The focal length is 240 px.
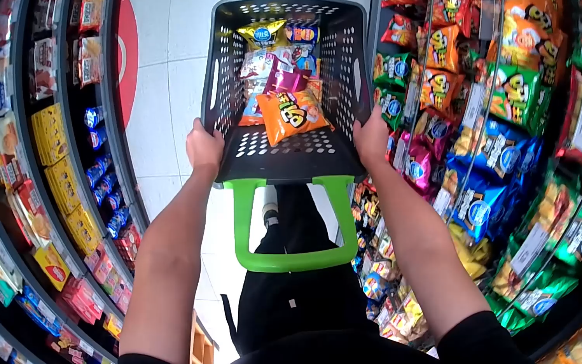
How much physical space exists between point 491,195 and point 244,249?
53.4cm

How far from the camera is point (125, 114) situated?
3.334 ft

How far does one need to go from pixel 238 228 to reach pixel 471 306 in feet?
1.310

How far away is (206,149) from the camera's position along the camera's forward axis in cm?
47.7

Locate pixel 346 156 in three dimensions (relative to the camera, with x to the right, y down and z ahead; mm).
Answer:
(158, -72, 668)

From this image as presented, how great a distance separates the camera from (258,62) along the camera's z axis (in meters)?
0.754

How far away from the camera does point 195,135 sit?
1.562 feet

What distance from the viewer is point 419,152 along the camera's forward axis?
2.213ft

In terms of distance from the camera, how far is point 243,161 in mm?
639

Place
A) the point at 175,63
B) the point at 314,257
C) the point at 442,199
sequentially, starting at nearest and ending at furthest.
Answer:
the point at 314,257 → the point at 442,199 → the point at 175,63

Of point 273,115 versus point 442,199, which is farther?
point 273,115

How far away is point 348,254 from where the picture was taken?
1.324 feet

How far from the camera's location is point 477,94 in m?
0.374

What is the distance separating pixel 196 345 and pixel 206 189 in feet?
6.491

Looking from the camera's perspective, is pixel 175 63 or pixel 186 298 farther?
pixel 175 63

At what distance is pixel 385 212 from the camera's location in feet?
1.274

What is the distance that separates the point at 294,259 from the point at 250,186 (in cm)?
19.8

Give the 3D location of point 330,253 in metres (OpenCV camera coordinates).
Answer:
(0.069, 0.128, 0.407)

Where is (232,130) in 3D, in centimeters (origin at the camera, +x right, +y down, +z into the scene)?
(-18.6, -16.1, 72.8)

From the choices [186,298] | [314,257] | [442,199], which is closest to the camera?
[186,298]

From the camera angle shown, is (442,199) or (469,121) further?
(442,199)

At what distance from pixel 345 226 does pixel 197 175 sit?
11.67 inches

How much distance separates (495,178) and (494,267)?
0.199 m
